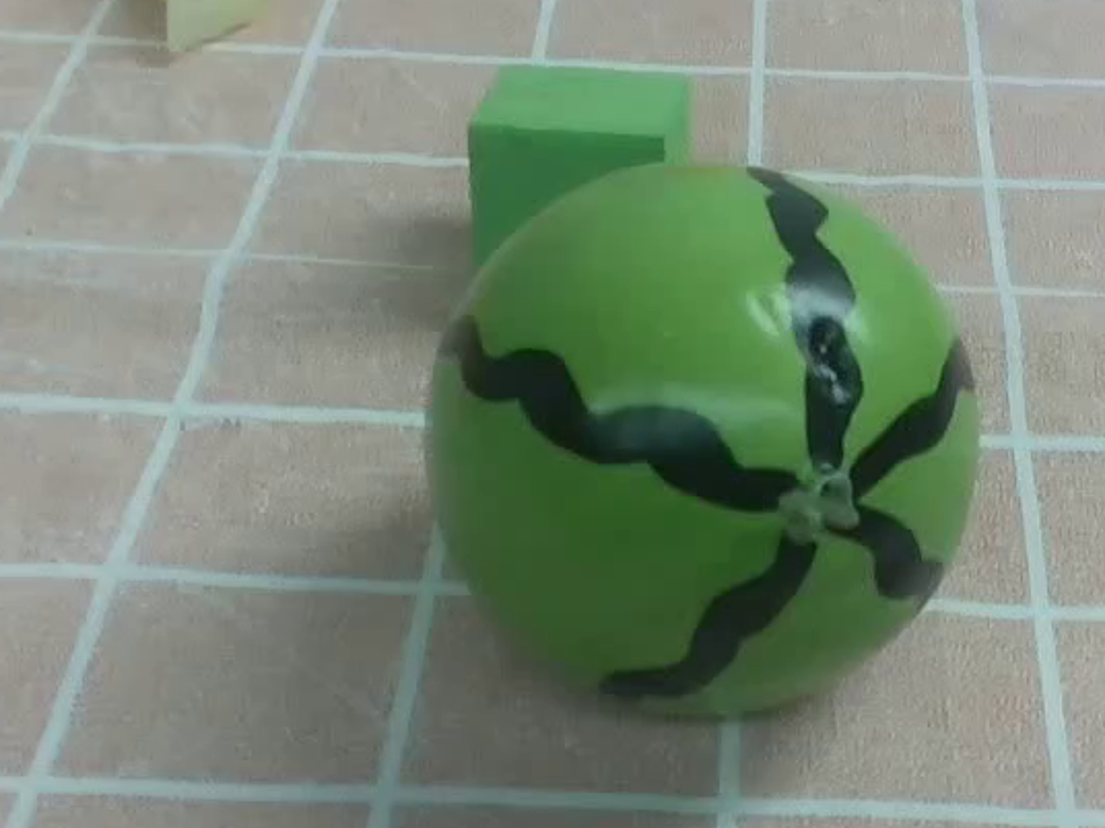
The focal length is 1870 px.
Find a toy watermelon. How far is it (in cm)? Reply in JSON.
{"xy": [706, 388], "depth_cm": 22.9}
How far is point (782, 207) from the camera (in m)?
0.247
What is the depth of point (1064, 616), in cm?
29.7
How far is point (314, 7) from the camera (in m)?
0.421
